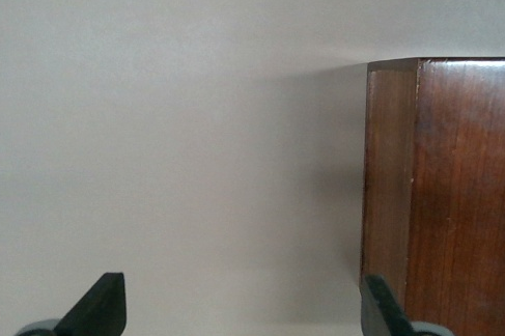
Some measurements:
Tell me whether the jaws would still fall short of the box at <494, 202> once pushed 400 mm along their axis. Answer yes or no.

no

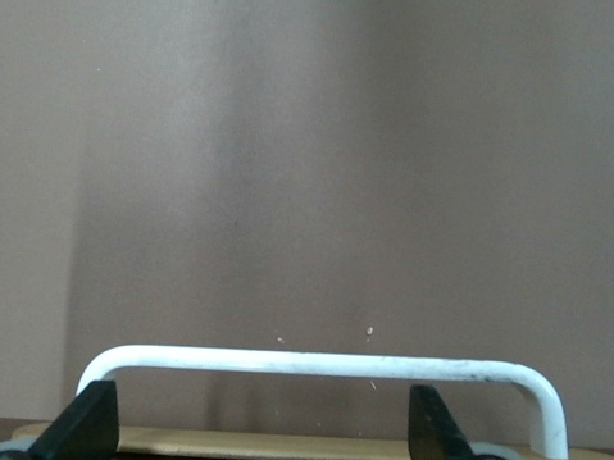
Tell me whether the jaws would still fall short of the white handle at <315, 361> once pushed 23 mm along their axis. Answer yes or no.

yes

